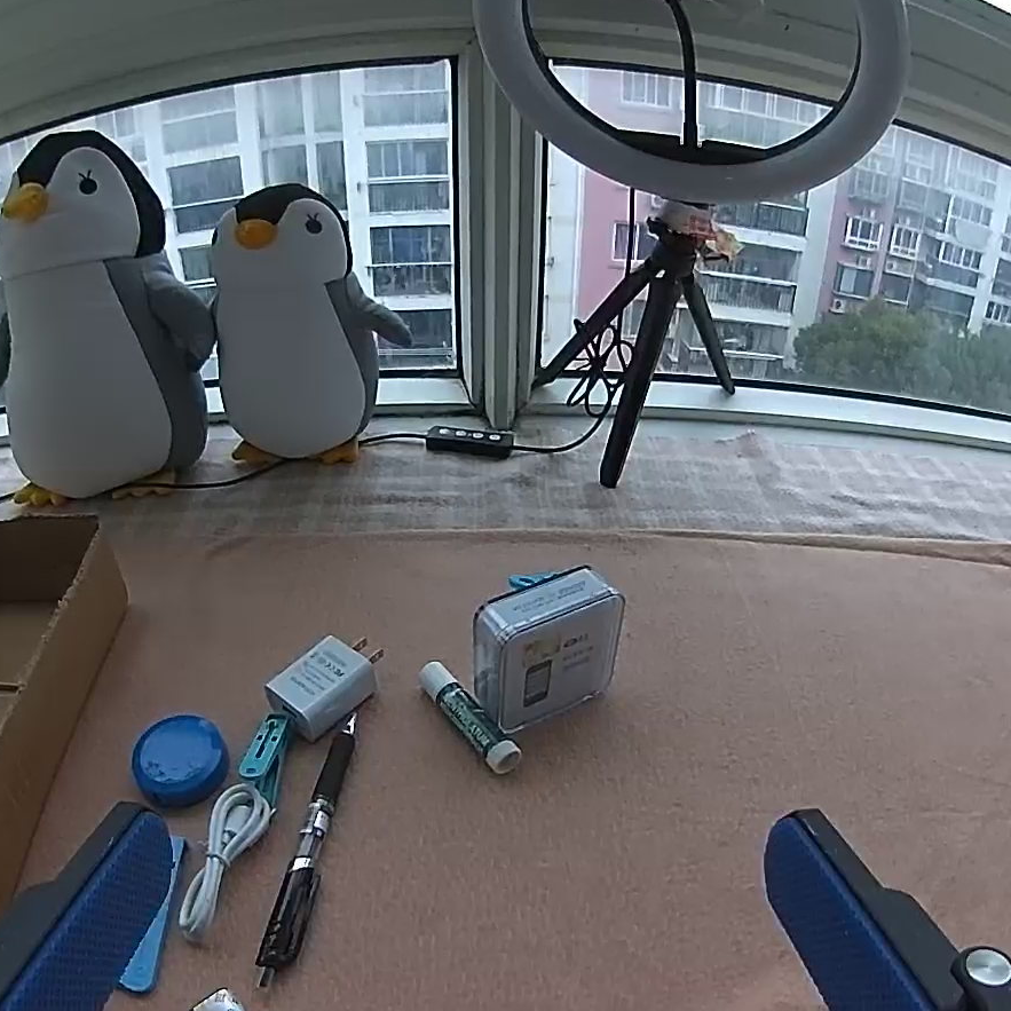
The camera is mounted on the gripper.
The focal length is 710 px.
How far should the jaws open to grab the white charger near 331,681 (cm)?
About 3.9 cm.
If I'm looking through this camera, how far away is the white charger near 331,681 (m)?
About 0.350 m.
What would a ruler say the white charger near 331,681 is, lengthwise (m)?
About 0.055 m.
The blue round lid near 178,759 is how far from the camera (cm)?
About 32.3 cm.
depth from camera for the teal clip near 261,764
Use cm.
About 30.8 cm.
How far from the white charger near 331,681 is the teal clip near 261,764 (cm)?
About 6.0 cm.
